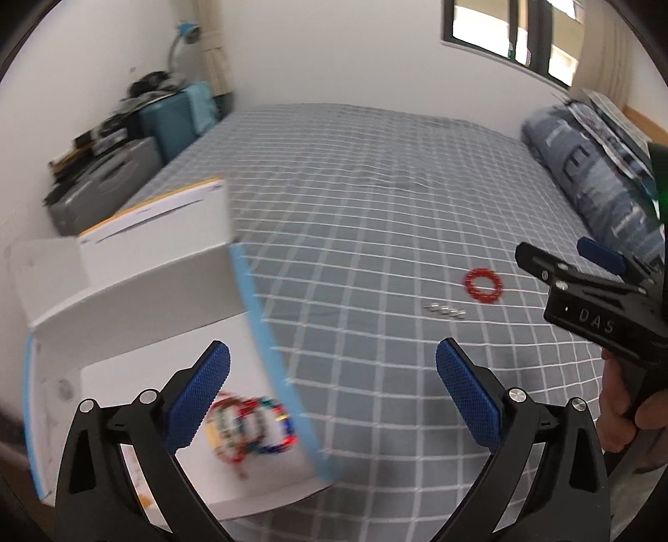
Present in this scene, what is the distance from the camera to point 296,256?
1.344ft

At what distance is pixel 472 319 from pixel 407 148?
66.9 cm

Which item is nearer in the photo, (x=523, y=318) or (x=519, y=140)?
(x=523, y=318)

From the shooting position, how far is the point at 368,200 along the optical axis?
543mm

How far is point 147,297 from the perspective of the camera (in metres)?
0.232

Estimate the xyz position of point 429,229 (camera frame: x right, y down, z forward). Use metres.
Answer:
(0.190, -0.086, 0.473)

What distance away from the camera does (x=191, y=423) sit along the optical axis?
7.0cm

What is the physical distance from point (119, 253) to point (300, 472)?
475 millimetres

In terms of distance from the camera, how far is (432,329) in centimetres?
31.6

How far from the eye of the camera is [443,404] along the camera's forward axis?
24.8 cm

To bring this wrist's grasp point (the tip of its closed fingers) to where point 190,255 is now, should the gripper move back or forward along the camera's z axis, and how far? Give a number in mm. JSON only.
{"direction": "forward", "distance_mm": 97}

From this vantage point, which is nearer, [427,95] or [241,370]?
[241,370]

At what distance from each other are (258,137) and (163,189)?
39.6 cm

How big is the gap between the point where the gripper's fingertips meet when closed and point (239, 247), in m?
0.154

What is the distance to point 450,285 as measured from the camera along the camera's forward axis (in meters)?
0.371

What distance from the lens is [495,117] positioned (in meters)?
0.841

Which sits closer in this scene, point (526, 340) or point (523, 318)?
point (526, 340)

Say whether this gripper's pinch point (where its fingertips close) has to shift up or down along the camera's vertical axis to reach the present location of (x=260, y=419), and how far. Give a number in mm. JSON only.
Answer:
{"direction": "down", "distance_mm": 121}

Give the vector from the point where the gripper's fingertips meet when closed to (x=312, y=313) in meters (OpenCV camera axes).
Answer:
(-0.026, 0.017, 0.201)

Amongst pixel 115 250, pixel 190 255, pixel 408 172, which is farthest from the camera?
pixel 408 172

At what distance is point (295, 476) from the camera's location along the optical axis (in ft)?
0.649

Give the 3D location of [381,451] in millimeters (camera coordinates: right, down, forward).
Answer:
(51, 185, 217)

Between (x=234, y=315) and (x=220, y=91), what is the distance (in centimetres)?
110.0

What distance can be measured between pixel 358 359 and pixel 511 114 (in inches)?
49.97

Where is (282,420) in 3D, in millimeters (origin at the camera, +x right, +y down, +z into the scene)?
(-52, 156, 238)

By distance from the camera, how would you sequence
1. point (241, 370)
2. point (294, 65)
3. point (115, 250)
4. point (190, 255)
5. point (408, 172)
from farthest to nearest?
1. point (294, 65)
2. point (408, 172)
3. point (115, 250)
4. point (241, 370)
5. point (190, 255)

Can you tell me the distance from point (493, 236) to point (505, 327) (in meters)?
0.244
